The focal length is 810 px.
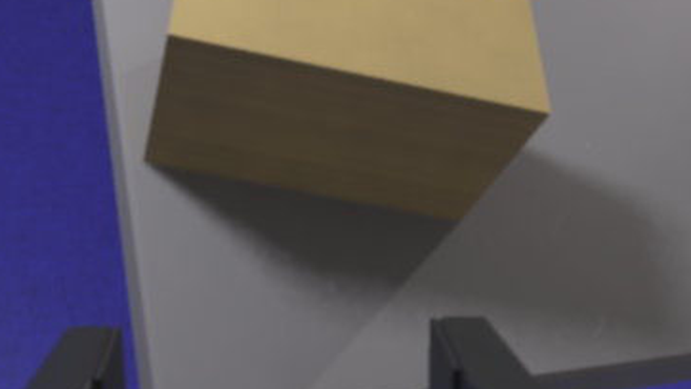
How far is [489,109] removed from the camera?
233 mm

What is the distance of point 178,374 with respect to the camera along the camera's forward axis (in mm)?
222

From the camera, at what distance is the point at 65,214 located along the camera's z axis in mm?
1074

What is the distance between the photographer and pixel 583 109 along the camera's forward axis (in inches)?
13.07

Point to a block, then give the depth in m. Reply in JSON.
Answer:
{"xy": [342, 75], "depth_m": 0.221}

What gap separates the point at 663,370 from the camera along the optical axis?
287 millimetres

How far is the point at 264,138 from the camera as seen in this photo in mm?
244

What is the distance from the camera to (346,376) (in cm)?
23.8
